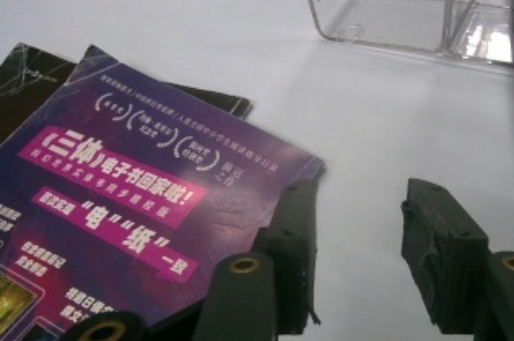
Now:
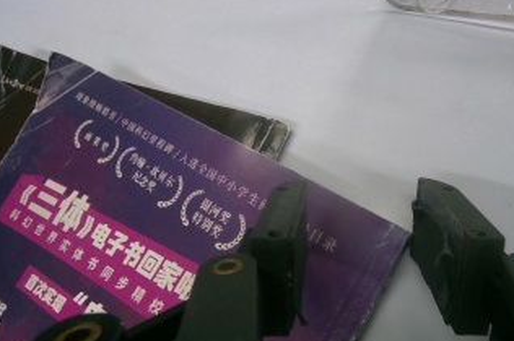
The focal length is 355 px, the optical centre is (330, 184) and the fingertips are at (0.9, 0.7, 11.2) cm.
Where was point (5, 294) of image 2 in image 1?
[20, 206]
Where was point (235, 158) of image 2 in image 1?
[216, 118]
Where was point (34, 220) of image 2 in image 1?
[53, 156]
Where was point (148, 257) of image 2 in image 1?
[146, 176]
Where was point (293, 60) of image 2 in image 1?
[256, 66]
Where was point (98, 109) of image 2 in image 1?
[117, 87]
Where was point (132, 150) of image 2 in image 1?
[142, 112]
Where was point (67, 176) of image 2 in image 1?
[86, 128]
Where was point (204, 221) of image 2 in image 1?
[190, 154]
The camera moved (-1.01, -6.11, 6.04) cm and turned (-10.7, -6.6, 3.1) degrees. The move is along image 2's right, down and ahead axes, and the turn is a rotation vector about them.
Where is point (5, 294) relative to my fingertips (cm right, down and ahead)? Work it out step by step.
Match in image 1: (20, 206)
Lens distortion: small
Corrected for the turn = (20, 206) rotated by (10.7, 6.6, -3.1) degrees = (85, 155)
Shift in y = 155 − 294 = -139 px
Pixels from centre = 155 − 184 = -29 px
Depth = (focal length × move down − pixels from centre × move ahead) ÷ shift = (355 × (-6.11) − (-29) × 6.04) ÷ (-139) = (-2169.05 − (-175.16)) ÷ (-139) = -1993.89 ÷ (-139) = 14.3 cm
Right of the camera = (x − centre x) × depth ÷ focal length = (5 − 330) × 14.3 ÷ 355 = -13.1 cm
Down from the camera = (y − centre y) × depth ÷ focal length = (294 − 184) × 14.3 ÷ 355 = 4.4 cm
From the fingertips = (right, down, depth) − fingertips = (-13.1, 4.4, 14.3) − (0.9, 0.7, 11.2) = (-14.0, 3.7, 3.1) cm
If I closed now, would that point be between the fingertips? no
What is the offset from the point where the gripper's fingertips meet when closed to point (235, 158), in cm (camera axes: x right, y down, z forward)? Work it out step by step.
Match in image 1: (216, 118)
Lens distortion: small
Corrected for the turn = (216, 118) rotated by (10.7, 6.6, -3.1) degrees = (250, 55)
Shift in y = 55 − 158 = -103 px
Pixels from centre = 55 − 184 = -129 px
Depth = (focal length × move down − pixels from centre × move ahead) ÷ shift = (355 × (-6.11) − (-129) × 6.04) ÷ (-103) = (-2169.05 − (-779.16)) ÷ (-103) = -1389.89 ÷ (-103) = 13.5 cm
Right of the camera = (x − centre x) × depth ÷ focal length = (235 − 330) × 13.5 ÷ 355 = -3.6 cm
Down from the camera = (y − centre y) × depth ÷ focal length = (158 − 184) × 13.5 ÷ 355 = -1.0 cm
From the fingertips = (right, down, depth) − fingertips = (-3.6, -1.0, 13.5) − (0.9, 0.7, 11.2) = (-4.5, -1.7, 2.3) cm
If I closed now, would that point be between the fingertips? no
